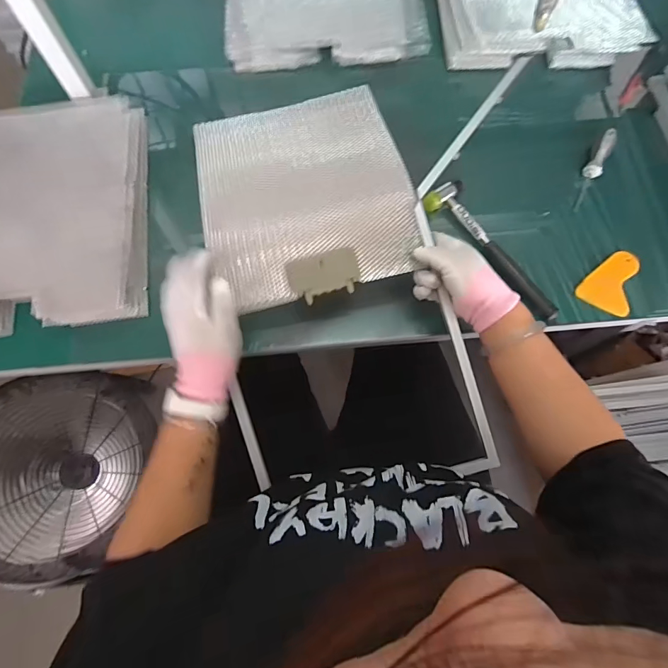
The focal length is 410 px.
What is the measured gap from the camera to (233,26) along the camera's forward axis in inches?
25.35

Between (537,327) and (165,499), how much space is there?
441 mm

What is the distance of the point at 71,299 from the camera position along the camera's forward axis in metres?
0.547

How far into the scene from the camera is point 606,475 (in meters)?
0.377

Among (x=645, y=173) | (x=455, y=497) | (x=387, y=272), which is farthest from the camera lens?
(x=645, y=173)

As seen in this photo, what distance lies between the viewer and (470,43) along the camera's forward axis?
0.665m

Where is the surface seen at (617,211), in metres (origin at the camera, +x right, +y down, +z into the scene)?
(0.506, -0.218, 0.739)

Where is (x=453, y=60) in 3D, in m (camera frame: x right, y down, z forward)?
(0.200, -0.458, 0.694)

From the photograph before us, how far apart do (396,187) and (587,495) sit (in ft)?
1.328

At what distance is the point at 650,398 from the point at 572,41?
0.660 meters

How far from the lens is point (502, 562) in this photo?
0.292m

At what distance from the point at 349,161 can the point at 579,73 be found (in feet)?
1.567

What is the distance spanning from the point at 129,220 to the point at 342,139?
317mm

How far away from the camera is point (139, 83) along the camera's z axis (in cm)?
102.2

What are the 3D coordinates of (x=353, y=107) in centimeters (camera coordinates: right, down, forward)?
(2.9, -33.4, 60.9)

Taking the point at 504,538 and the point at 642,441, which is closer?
the point at 504,538

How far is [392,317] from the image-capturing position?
0.586 meters

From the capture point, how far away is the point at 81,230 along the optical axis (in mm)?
602

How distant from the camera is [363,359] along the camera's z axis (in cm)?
78.7

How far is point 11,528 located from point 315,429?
0.634m

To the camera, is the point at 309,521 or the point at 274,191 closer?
the point at 309,521

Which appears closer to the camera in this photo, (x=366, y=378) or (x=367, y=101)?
(x=367, y=101)

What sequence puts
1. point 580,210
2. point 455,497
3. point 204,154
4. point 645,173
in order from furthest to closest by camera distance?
1. point 580,210
2. point 645,173
3. point 204,154
4. point 455,497
